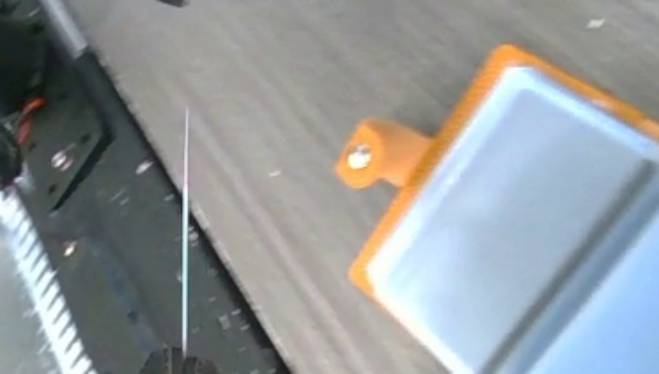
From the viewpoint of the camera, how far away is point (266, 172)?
35.6 centimetres

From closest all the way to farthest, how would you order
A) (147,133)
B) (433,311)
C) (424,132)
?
1. (433,311)
2. (424,132)
3. (147,133)

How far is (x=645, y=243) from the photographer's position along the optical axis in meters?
0.240

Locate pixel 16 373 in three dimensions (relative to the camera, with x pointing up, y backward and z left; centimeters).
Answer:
(-11.5, -44.7, 19.5)

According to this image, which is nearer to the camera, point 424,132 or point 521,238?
point 521,238

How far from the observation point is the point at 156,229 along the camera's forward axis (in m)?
0.394

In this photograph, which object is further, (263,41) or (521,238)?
(263,41)

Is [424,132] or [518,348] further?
[424,132]

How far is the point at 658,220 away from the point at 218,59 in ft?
0.731

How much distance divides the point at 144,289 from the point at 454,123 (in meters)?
0.186

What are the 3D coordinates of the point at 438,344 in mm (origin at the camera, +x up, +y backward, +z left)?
(-55, -272, -37)

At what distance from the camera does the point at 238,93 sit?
375 mm

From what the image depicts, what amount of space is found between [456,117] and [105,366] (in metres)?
0.228

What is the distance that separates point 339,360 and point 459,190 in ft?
0.283

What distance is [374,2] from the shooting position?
0.336m

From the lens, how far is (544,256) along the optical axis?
0.845ft

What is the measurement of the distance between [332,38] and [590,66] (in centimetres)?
11.2

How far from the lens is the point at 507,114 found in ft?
0.910

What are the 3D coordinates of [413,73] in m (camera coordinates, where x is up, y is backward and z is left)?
(0.043, -0.317, -0.031)

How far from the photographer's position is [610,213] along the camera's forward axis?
0.815 ft

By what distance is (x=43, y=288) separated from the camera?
17.43 inches

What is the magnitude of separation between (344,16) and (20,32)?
22.8 cm

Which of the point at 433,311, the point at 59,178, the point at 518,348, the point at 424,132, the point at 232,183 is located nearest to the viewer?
the point at 518,348
